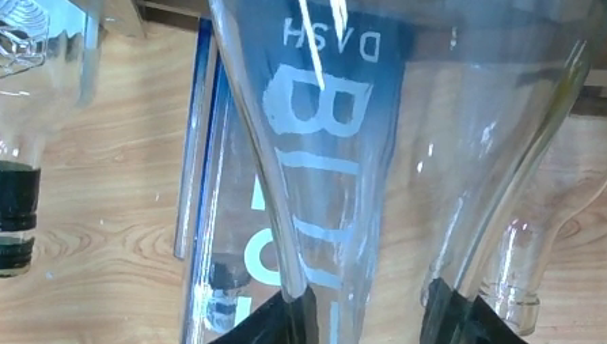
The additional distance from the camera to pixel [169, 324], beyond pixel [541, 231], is 8.9 in.
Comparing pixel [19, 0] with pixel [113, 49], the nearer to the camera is pixel [19, 0].
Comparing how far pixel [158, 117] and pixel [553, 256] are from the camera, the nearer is pixel [553, 256].
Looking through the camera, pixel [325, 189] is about 4.3 in away.
